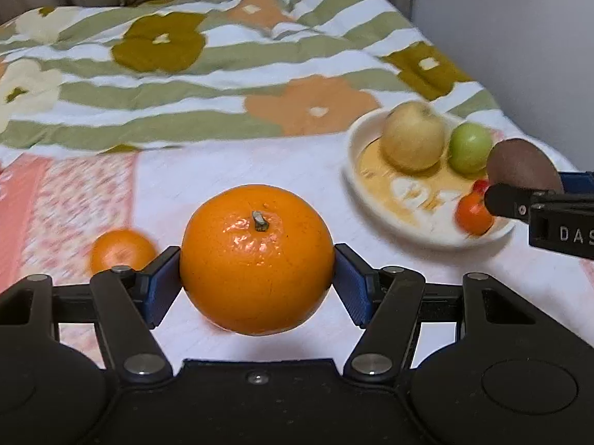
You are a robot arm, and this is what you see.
If the large orange at (x=257, y=251) and the tomato at (x=472, y=216) were packed in a box in reverse order from how the photo shows them, which side would the large orange at (x=257, y=251) be on, left or right?
right
With view-space z negative in front of the camera, would the large orange at (x=257, y=251) or the tomato at (x=472, y=216) have a z of greater magnitude? Answer the tomato at (x=472, y=216) or the large orange at (x=257, y=251).
the tomato
From the camera's view, does putting your hand on the left side of the tomato at (x=472, y=216) and pushing move the tomato at (x=472, y=216) toward the large orange at (x=257, y=251)?
no
Is `depth(the large orange at (x=257, y=251)) - depth(the tomato at (x=472, y=216))` positive or negative?
negative
